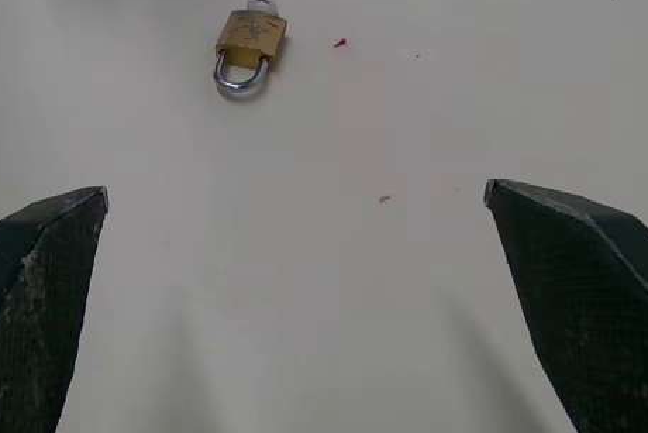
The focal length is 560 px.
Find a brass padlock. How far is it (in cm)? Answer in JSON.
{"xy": [254, 31], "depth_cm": 21.6}
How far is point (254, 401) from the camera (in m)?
0.143
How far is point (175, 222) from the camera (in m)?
0.176
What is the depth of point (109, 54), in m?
0.224
